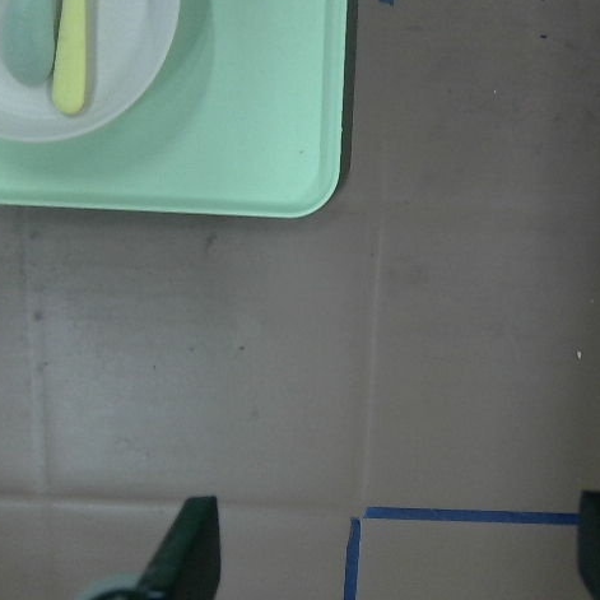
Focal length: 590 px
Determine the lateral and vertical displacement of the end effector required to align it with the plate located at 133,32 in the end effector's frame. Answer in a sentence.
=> It's 160 mm left and 208 mm up in the gripper's frame.
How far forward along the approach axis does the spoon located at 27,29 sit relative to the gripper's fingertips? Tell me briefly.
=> Something like 244 mm.
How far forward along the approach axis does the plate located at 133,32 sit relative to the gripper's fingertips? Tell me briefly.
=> Something like 254 mm.
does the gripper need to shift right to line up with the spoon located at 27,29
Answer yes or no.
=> no
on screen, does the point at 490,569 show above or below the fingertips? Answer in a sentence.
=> In the image, the point at 490,569 is below the fingertips.
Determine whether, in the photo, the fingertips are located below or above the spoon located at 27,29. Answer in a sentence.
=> The fingertips appear below the spoon located at 27,29 in the photo.
